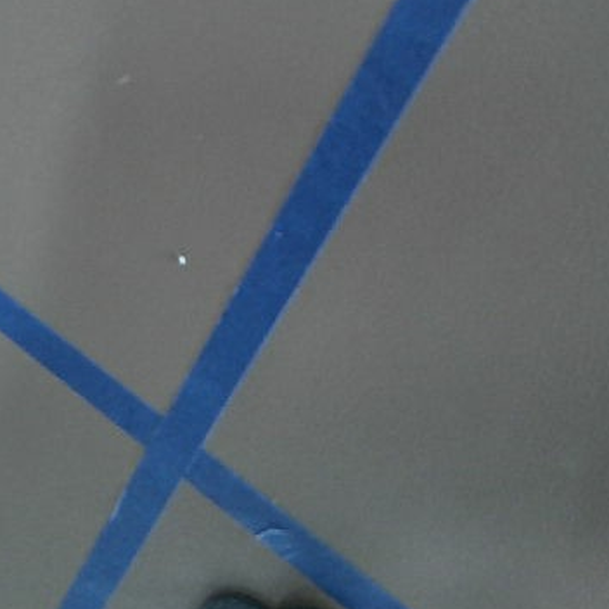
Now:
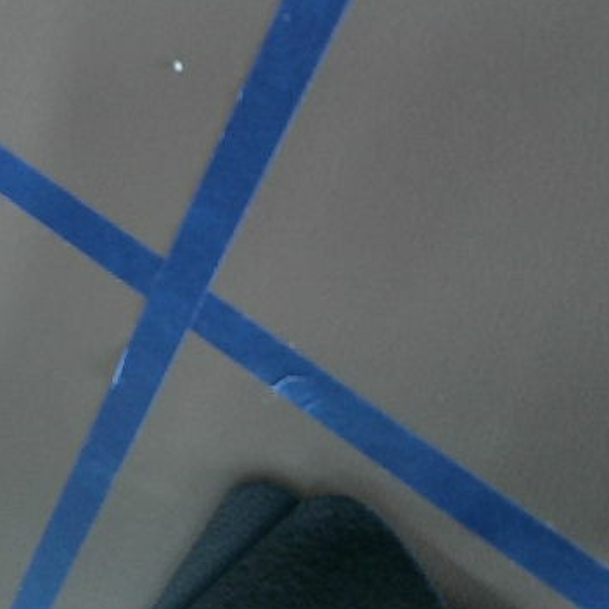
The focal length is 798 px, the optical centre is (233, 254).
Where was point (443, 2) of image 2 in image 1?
[412, 241]
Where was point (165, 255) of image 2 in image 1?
[163, 414]
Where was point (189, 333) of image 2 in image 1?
[182, 482]
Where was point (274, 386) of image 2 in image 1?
[257, 535]
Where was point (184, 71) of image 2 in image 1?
[187, 265]
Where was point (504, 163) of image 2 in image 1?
[461, 375]
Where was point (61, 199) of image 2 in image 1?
[71, 356]
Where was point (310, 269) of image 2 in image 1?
[292, 440]
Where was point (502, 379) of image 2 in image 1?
[457, 550]
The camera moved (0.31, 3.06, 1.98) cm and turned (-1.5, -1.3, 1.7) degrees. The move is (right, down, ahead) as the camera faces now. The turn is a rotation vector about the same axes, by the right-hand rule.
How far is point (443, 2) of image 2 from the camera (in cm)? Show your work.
In image 1: (412, 241)
Lens distortion: small
With the camera's turn undone = (412, 241) rotated by (1.5, 1.3, -1.7) degrees = (430, 214)
Shift in y = 214 - 2 = 212 px
Pixels from centre = 214 - 254 = -40 px
Depth = (focal length * move down - pixels from centre * move ahead) / shift = (798 * 3.06 - (-40) * 1.98) / 212 = (2441.88 - (-79.2)) / 212 = 2521.08 / 212 = 11.9 cm
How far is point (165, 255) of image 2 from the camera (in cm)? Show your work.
In image 1: (163, 414)
Lens distortion: small
With the camera's turn undone = (163, 414) rotated by (1.5, 1.3, -1.7) degrees = (186, 394)
Shift in y = 394 - 255 = 139 px
Pixels from centre = 394 - 254 = 140 px
Depth = (focal length * move down - pixels from centre * move ahead) / shift = (798 * 3.06 - 140 * 1.98) / 139 = (2441.88 - 277.2) / 139 = 2164.68 / 139 = 15.6 cm
